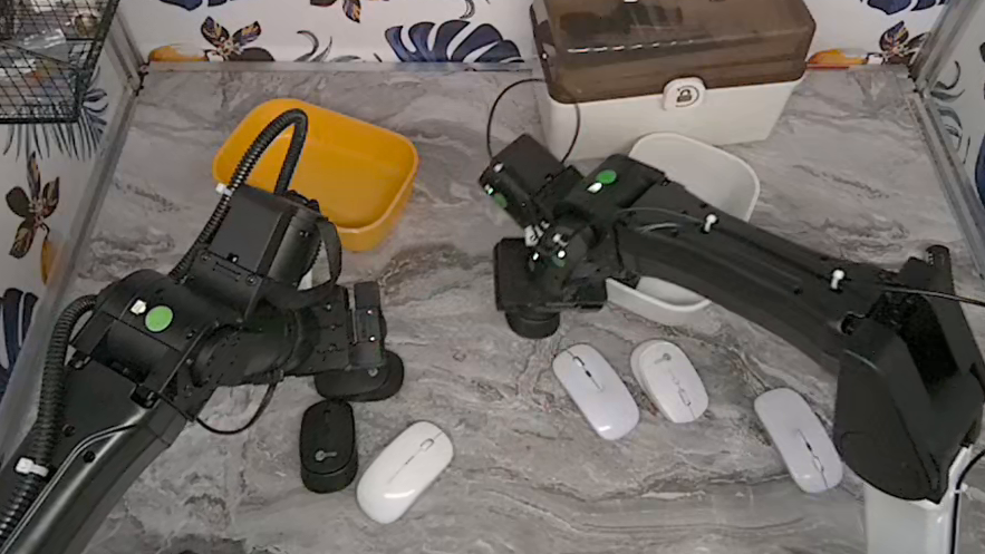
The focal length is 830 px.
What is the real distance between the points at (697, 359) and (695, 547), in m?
0.200
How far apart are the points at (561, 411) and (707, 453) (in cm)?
15.8
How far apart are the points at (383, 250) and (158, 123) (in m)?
0.398
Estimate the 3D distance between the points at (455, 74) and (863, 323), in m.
0.820
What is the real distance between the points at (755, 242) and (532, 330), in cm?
34.4
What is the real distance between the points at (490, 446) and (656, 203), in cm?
40.4
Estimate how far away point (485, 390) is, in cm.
91.8
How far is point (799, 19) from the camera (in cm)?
101.2
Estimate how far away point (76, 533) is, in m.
0.441
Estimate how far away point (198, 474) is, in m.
0.869
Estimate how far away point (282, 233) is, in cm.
55.2
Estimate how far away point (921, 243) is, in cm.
104.4
